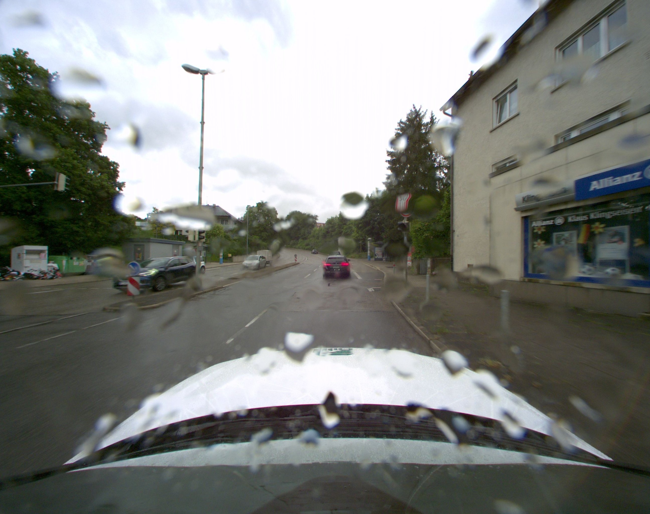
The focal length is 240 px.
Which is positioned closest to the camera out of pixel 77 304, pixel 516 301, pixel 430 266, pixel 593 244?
pixel 593 244

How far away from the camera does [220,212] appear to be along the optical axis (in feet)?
184

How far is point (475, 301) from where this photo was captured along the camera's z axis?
23.9 feet

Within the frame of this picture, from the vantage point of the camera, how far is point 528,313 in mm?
5546

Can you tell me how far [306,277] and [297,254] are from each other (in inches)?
823

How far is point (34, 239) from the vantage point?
738 inches

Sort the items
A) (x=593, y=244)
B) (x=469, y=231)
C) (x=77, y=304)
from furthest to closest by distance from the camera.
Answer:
(x=469, y=231), (x=77, y=304), (x=593, y=244)

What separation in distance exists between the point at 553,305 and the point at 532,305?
404 mm

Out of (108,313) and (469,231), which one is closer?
(108,313)

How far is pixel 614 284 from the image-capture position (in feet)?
16.1

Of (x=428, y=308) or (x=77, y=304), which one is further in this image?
(x=77, y=304)

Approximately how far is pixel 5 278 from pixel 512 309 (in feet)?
88.6

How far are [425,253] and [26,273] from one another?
1041 inches

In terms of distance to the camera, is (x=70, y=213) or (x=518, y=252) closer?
(x=518, y=252)

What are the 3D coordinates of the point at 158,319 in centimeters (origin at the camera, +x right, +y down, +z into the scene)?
(-556, 204, 789)

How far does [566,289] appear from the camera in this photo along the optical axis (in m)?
5.61

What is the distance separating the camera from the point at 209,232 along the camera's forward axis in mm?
42190

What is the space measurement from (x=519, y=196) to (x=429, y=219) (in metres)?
10.2

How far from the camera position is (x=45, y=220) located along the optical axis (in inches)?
739

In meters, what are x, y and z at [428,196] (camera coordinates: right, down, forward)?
(4.12, -2.44, 10.18)

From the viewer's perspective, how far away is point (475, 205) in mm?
11248

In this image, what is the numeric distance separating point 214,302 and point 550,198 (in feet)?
33.5

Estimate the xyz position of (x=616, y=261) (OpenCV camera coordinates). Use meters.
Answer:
(6.11, 0.13, 5.19)
